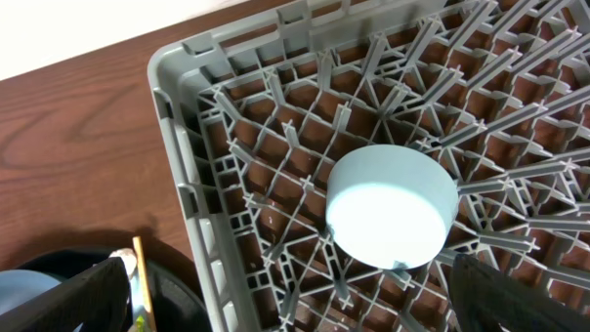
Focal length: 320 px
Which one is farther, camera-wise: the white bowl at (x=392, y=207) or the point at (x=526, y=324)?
The white bowl at (x=392, y=207).
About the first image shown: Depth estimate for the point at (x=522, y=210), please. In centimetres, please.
Approx. 33.4 centimetres.
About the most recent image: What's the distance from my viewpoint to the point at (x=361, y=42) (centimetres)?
Approx. 37.9 centimetres.
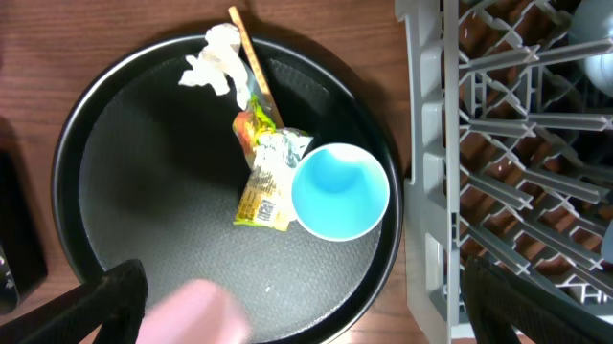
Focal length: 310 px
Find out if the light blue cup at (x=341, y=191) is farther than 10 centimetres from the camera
Yes.
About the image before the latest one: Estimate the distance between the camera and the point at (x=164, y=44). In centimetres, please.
Approx. 40.8 centimetres.
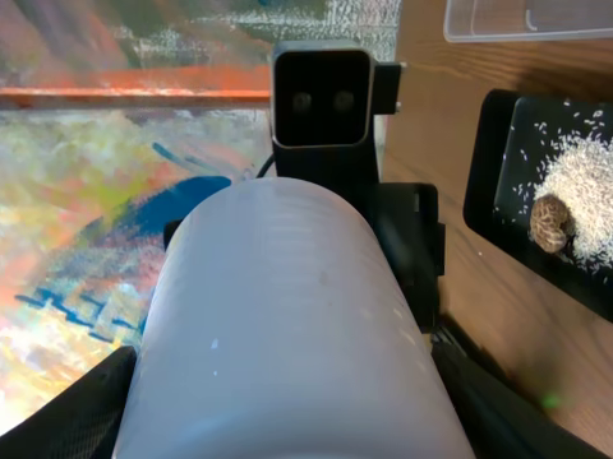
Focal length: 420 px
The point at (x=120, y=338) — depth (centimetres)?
Approx. 107.8 centimetres.
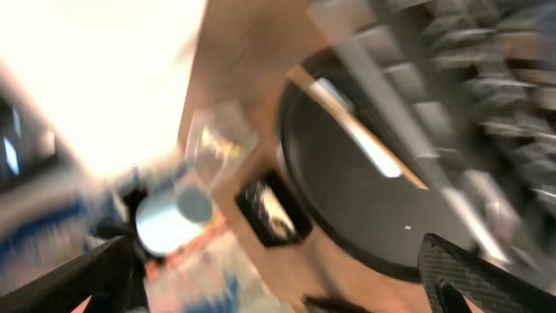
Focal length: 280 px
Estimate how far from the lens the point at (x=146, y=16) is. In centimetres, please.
Approx. 50.7 centimetres.
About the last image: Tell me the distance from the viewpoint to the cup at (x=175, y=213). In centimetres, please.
Approx. 34.2 centimetres.
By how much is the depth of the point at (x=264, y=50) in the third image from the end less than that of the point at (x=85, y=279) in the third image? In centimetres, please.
69.5 centimetres.
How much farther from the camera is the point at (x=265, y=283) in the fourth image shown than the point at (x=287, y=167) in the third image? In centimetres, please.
99.3 centimetres.
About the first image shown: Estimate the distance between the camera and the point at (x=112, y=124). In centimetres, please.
Approx. 39.8 centimetres.
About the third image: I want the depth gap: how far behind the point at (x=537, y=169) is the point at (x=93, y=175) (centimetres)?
Approx. 37.5 centimetres.
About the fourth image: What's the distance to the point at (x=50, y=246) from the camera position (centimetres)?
Approx. 97.5 centimetres.
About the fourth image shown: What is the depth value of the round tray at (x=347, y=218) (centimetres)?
Approx. 51.5 centimetres.
